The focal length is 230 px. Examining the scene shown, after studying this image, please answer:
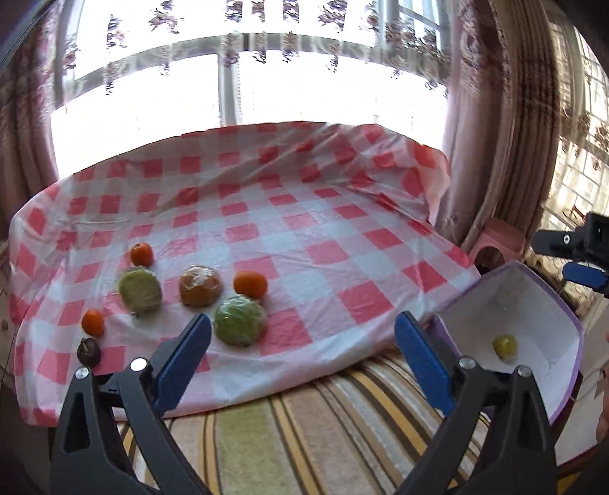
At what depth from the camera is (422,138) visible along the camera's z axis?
0.917 meters

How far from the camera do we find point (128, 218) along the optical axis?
462 millimetres

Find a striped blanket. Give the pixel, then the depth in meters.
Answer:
(305, 427), 0.161 meters

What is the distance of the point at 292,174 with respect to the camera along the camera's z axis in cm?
64.6

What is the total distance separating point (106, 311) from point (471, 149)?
4.399 ft

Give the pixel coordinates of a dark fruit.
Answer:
(88, 351)

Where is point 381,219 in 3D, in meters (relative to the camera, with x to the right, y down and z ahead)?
(0.162, -0.065, 0.464)

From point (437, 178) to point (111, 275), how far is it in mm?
692

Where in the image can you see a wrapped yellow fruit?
(504, 345)

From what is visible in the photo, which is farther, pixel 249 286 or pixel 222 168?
pixel 222 168

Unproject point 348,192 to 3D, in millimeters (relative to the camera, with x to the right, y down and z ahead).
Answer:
(115, -150, 585)

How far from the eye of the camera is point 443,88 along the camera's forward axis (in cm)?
80.4

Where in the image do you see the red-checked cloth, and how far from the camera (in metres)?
(324, 236), 0.411 metres

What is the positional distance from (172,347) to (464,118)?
123.0 cm

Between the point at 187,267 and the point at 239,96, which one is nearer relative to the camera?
the point at 187,267

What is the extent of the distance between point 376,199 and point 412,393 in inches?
17.33

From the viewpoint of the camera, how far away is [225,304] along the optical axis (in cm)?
24.4

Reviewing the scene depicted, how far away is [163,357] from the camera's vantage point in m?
0.069

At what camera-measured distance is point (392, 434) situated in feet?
0.487

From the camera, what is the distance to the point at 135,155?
1.628ft
